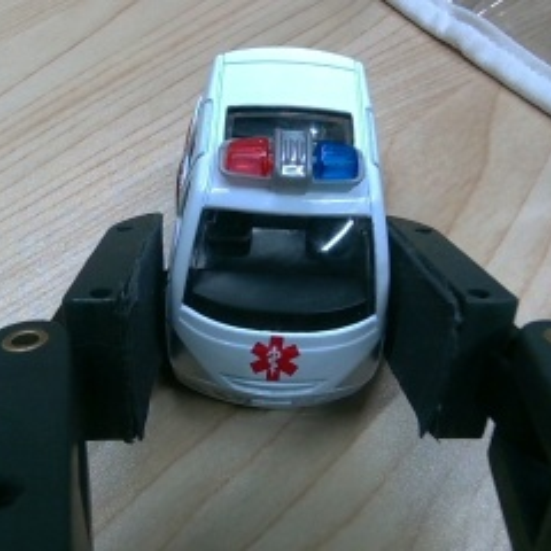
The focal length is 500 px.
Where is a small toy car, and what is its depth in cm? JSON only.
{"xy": [278, 262], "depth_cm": 8.8}
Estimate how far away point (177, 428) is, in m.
0.10
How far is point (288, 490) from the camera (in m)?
0.09
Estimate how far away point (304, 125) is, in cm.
9.1
